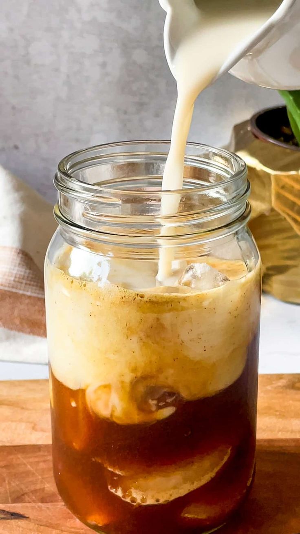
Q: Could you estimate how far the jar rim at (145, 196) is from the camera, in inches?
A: 13.4 inches
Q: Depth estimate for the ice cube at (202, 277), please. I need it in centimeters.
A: 33.8 centimeters
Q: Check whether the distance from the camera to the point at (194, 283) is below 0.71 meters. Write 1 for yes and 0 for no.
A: 1
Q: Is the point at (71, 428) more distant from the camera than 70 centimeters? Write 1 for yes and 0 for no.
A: 0
